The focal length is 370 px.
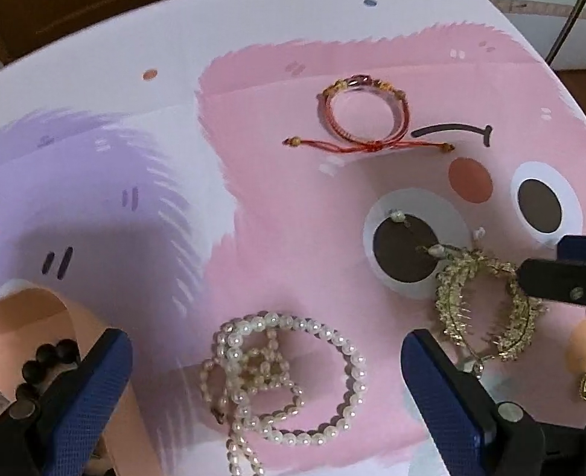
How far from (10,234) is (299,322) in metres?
0.215

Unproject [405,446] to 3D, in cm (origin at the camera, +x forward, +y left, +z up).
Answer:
(16.8, -6.1, -10.9)

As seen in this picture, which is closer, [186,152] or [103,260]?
[103,260]

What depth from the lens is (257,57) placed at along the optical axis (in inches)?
10.49

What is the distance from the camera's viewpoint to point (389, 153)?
9.14 inches

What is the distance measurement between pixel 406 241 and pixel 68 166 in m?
0.237

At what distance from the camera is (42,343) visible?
0.605ft

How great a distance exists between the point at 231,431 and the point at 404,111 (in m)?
0.226

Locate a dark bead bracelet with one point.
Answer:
(46,361)

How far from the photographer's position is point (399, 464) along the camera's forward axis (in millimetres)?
165

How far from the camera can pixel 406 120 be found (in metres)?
0.234

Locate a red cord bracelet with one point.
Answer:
[364, 114]

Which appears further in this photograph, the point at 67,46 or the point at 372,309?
the point at 67,46

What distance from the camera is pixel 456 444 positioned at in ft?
0.243

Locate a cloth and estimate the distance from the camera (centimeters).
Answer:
[264, 211], 21.8 centimeters

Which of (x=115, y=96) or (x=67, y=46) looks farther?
(x=67, y=46)

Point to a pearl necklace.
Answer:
[282,379]

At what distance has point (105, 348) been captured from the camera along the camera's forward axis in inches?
3.70

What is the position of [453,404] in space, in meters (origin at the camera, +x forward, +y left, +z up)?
(0.079, -0.040, -0.041)

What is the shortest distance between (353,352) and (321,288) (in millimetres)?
39

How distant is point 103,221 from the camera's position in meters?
0.217
